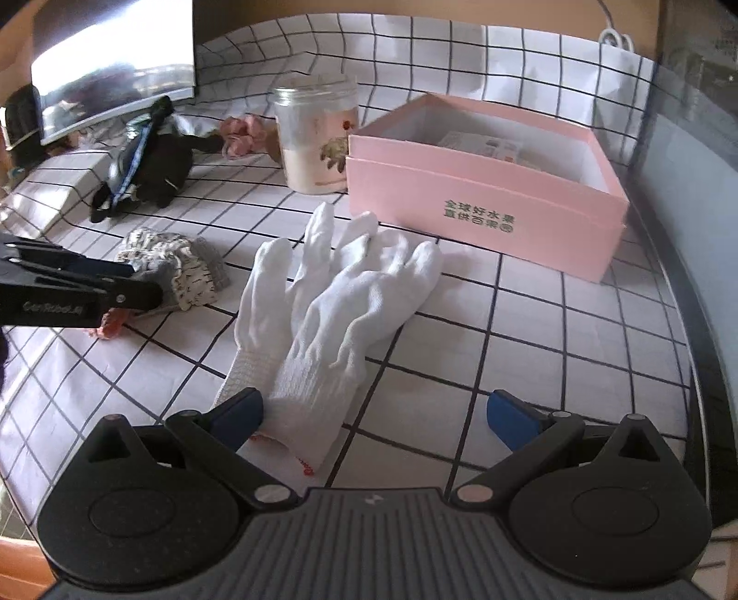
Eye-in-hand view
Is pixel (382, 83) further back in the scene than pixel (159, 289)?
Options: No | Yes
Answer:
Yes
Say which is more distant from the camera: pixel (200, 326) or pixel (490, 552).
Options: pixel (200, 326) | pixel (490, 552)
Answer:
pixel (200, 326)
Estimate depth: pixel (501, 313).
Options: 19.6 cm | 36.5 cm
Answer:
19.6 cm
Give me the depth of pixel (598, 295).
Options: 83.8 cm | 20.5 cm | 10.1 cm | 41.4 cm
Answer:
20.5 cm
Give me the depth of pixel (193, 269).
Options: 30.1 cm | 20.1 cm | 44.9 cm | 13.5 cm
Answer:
20.1 cm
